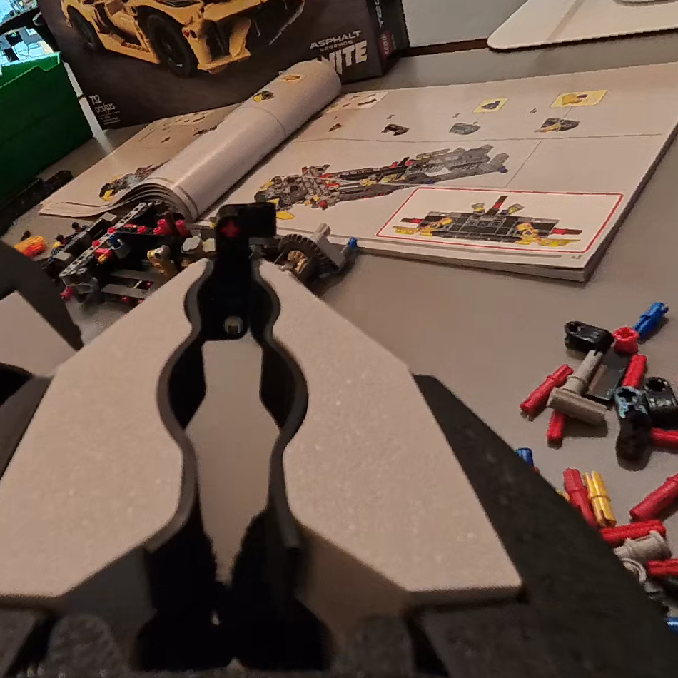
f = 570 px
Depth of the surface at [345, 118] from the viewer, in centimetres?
45.2
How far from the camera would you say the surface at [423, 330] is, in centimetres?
26.6
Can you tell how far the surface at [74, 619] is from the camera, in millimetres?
57
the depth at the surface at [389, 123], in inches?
16.7
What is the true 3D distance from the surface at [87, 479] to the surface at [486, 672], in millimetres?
51
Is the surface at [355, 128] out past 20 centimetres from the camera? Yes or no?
Yes.
